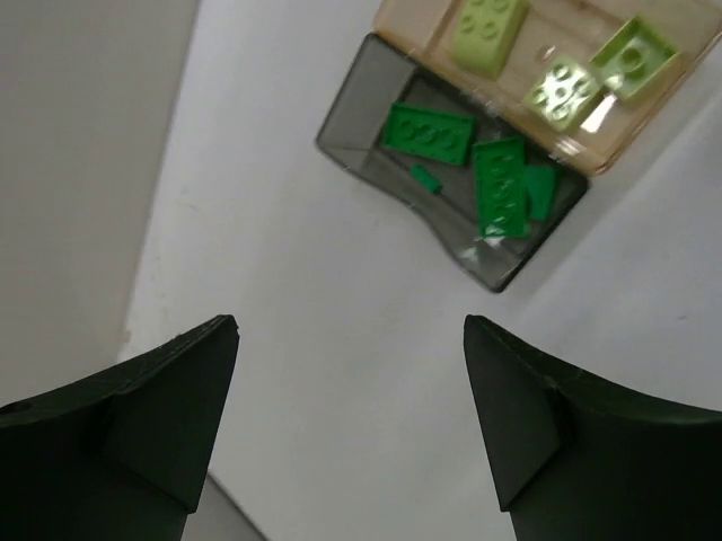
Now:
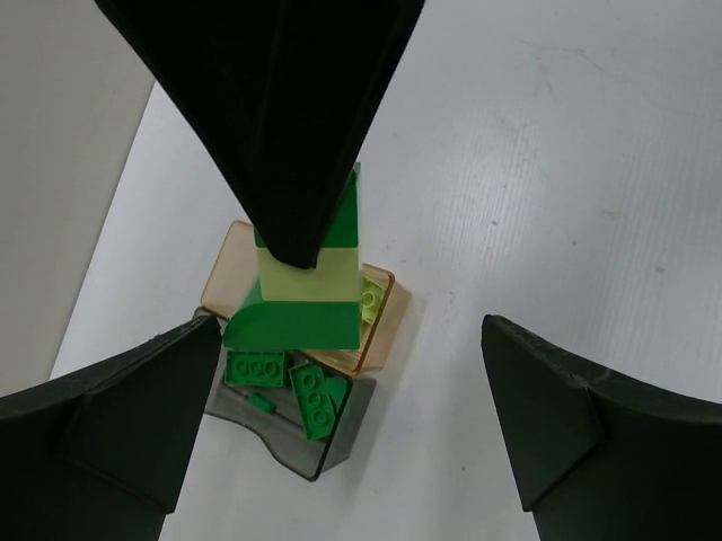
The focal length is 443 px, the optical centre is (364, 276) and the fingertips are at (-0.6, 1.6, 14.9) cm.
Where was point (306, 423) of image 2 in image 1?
[482, 216]
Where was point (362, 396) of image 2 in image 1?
[572, 197]
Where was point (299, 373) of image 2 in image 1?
[486, 152]
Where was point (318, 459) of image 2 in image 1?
[508, 269]
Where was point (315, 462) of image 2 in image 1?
[499, 270]
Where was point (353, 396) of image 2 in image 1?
[564, 195]
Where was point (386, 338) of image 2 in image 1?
[627, 122]
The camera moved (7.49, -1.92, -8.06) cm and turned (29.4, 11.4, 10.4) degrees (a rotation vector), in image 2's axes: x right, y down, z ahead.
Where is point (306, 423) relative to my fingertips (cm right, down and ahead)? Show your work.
Match in image 1: (482, 216)
Lens distortion: small
Corrected for the turn = (482, 216) rotated by (-29.4, -11.4, -10.4) degrees = (402, 436)
Disparity in x = 402 − 306 = 96 px
Pixels from centre = 402 − 364 = 38 px
Depth = (focal length × move right − pixels from centre × move ahead) / disparity = (443 × 7.49 − 38 × (-8.06)) / 96 = (3318.07 − (-306.28)) / 96 = 3624.35 / 96 = 37.8 cm
Right of the camera = (x − centre x) × depth / focal length = (306 − 364) × 37.8 / 443 = -4.9 cm
Down from the camera = (y − centre y) × depth / focal length = (423 − 276) × 37.8 / 443 = 12.5 cm
Offset = (right, down, depth) − fingertips = (-4.9, 12.5, 37.8) − (-0.6, 1.6, 14.9) = (-4.3, 10.9, 22.9) cm
If I closed now, would that point be between the fingertips? no
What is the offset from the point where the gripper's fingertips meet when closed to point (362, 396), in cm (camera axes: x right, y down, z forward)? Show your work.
Match in image 1: (572, 197)
Lens distortion: small
Corrected for the turn = (572, 197) rotated by (-29.4, -11.4, -10.4) degrees = (479, 400)
Disparity in x = 479 − 362 = 117 px
Pixels from centre = 479 − 364 = 115 px
Depth = (focal length × move right − pixels from centre × move ahead) / disparity = (443 × 7.49 − 115 × (-8.06)) / 117 = (3318.07 − (-926.9)) / 117 = 4244.97 / 117 = 36.3 cm
Right of the camera = (x − centre x) × depth / focal length = (362 − 364) × 36.3 / 443 = -0.2 cm
Down from the camera = (y − centre y) × depth / focal length = (396 − 276) × 36.3 / 443 = 9.8 cm
Offset = (right, down, depth) − fingertips = (-0.2, 9.8, 36.3) − (-0.6, 1.6, 14.9) = (0.4, 8.2, 21.4) cm
If I closed now, would that point be between the fingertips? no
